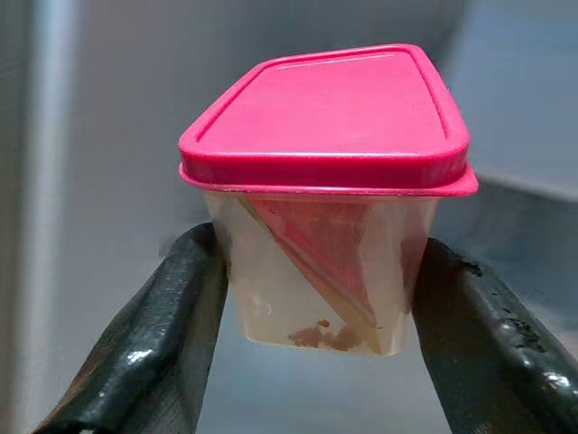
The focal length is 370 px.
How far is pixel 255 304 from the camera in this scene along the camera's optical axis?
0.338ft

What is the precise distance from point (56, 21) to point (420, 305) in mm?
175

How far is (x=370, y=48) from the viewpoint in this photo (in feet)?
0.467

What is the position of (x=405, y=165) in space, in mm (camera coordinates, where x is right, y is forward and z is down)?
(20, 63, -8)

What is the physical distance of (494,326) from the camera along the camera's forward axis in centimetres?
6.1

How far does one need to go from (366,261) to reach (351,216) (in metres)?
0.014

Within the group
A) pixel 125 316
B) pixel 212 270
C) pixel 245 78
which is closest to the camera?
pixel 125 316

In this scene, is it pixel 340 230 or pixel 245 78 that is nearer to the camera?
pixel 340 230

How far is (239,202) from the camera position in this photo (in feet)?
0.264

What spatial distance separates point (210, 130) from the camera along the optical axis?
86mm

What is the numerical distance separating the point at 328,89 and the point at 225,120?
36 mm

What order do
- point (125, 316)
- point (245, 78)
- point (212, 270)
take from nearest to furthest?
point (125, 316) < point (212, 270) < point (245, 78)

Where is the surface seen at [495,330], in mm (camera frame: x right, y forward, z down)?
(34, 61, 20)

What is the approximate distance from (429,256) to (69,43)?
6.55 inches

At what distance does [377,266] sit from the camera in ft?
0.273

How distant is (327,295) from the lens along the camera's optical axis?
9.5 centimetres

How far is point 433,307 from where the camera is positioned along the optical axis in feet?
0.277

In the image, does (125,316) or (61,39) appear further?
(61,39)

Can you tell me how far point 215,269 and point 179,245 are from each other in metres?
0.010

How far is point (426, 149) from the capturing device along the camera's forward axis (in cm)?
6.4

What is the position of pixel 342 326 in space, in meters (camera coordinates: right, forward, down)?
(0.015, 0.100, 0.031)

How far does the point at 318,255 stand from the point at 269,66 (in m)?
0.088
